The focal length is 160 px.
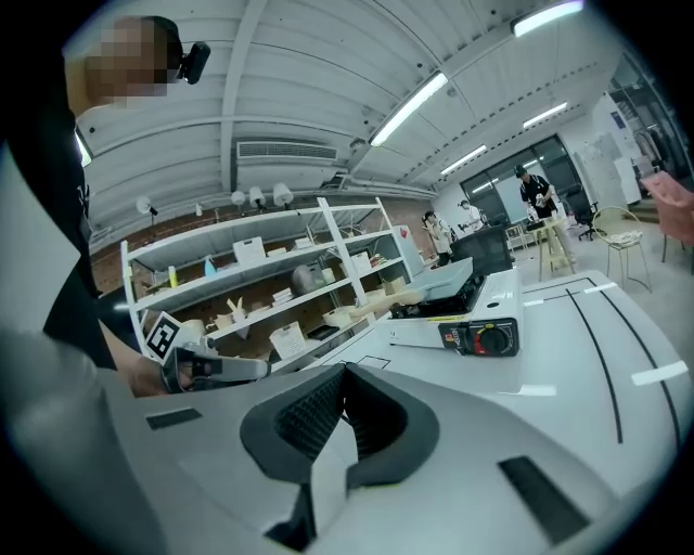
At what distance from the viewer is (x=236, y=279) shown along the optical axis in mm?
1369

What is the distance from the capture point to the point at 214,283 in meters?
1.17

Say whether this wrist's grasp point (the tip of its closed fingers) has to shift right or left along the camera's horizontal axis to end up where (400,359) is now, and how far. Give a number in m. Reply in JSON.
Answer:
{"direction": "right", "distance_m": 0.132}

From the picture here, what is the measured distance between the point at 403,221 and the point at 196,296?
3995 millimetres

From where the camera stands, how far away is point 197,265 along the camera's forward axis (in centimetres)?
146.4

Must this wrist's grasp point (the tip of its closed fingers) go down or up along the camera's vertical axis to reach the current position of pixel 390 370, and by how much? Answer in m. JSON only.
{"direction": "down", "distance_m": 0.141}

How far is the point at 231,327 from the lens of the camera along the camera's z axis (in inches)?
42.44

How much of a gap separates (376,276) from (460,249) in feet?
5.19

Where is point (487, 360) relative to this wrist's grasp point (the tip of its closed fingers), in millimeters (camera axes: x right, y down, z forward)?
(244, 80, 105)

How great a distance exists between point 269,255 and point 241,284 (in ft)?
2.16

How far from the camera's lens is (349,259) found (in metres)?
1.75

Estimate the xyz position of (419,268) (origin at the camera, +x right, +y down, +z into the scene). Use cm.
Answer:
(116.3, -22.3, 253.7)

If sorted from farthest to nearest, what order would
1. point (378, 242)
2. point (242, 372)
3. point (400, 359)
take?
point (378, 242)
point (400, 359)
point (242, 372)

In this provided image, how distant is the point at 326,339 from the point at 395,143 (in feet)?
10.42

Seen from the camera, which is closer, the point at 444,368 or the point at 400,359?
the point at 444,368

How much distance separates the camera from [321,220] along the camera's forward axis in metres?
1.99

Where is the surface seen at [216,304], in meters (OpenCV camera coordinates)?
(-1.461, 0.246, 1.540)

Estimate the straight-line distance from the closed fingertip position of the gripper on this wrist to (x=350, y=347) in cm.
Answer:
49.0

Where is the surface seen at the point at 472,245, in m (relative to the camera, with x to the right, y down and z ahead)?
(1.043, -0.306, 1.164)

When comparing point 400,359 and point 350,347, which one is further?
point 350,347

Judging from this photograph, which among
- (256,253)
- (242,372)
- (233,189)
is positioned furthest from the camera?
(233,189)

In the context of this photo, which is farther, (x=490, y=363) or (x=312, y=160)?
(x=312, y=160)

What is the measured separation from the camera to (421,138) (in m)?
2.23

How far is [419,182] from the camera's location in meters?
3.83

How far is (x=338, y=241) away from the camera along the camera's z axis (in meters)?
1.73

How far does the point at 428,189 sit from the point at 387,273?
139.00 inches

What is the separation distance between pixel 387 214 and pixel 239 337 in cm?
347.8
